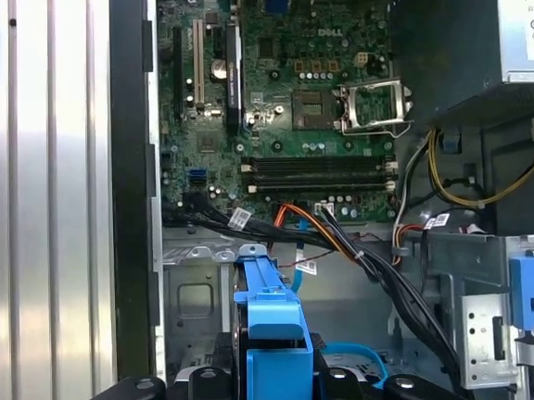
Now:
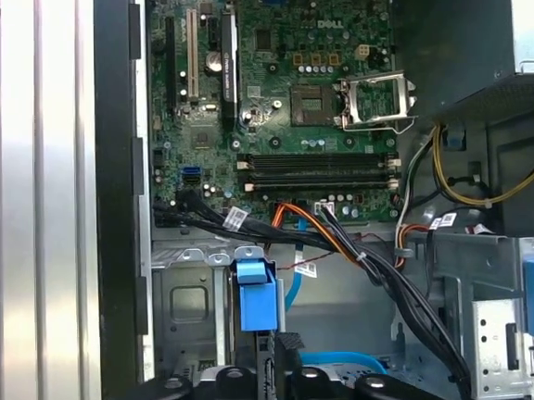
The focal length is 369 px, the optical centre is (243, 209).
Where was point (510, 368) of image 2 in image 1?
[496, 359]
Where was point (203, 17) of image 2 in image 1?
[209, 26]
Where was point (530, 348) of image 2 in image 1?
[516, 340]
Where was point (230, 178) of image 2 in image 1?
[234, 180]
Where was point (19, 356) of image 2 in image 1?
[35, 350]
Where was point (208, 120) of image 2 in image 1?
[213, 125]
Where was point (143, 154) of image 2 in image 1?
[155, 159]
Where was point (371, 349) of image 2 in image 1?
[368, 343]
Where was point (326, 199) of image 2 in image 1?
[326, 200]
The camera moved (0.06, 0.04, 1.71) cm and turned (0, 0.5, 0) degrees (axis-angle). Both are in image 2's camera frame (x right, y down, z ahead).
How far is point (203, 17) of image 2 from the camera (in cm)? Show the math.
Same point in image 1: (209, 26)
Lens distortion: small
With the camera's turn undone = (209, 26) rotated by (0, -0.5, 0) degrees = (206, 26)
Parallax in y = 26 - 17 = 9 px, too small to triangulate
Estimated depth ≈ 35.1 cm
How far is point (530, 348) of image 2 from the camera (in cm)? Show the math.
Same point in image 1: (516, 340)
Lens distortion: small
With the camera's turn undone = (516, 340) rotated by (0, -0.5, 0) degrees = (511, 339)
Parallax in x = 511 - 530 = -19 px
Pixels from centre = 511 - 243 = 268 px
Depth = (focal length · move right - pixels from centre · move ahead) / parallax = (369 · 0.06 - 268 · 1.71) / (-19) = (22.14 - 458.28) / (-19) = -436.14 / (-19) = 23.0 cm
